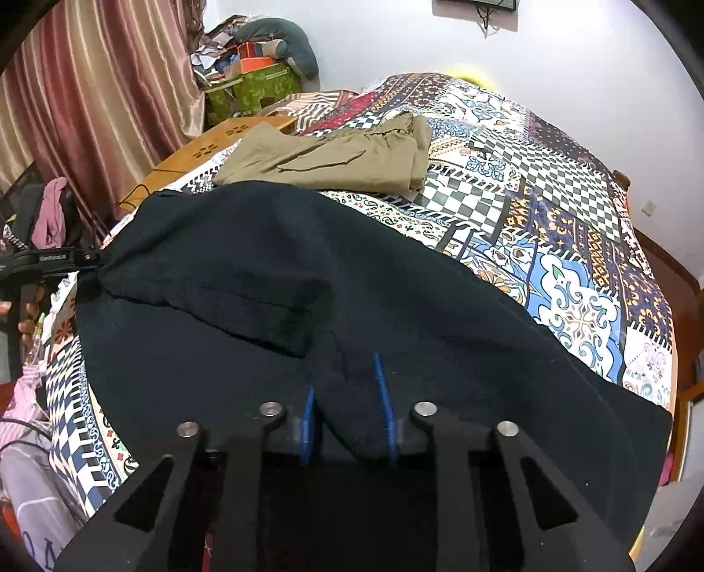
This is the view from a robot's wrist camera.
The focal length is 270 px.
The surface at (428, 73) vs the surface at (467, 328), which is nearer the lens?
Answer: The surface at (467, 328).
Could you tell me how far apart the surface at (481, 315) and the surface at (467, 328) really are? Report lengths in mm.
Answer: 11 mm.
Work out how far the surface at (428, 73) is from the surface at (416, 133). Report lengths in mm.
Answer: 479 mm.
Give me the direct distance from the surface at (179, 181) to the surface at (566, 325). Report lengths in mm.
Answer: 548 mm.
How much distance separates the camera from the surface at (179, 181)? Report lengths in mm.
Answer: 368 mm.
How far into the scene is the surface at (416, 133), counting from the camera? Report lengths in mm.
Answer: 300 mm.
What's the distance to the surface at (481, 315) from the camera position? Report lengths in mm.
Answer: 137 mm.
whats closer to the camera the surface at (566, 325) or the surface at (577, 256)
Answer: The surface at (566, 325).
